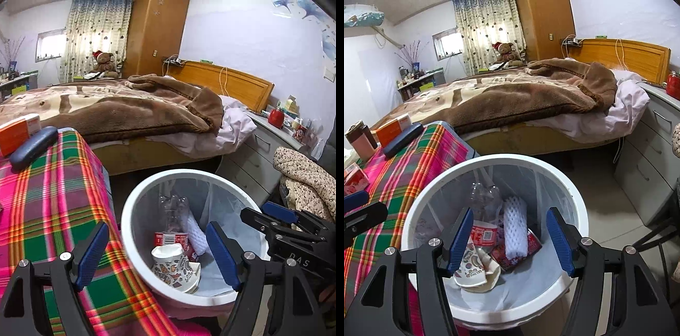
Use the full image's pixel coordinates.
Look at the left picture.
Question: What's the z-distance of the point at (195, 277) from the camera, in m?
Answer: 0.217 m

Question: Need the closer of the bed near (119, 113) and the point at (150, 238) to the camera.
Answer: The point at (150, 238)

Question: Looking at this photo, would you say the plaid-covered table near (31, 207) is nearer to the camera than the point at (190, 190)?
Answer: Yes

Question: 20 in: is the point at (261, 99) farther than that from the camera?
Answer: Yes

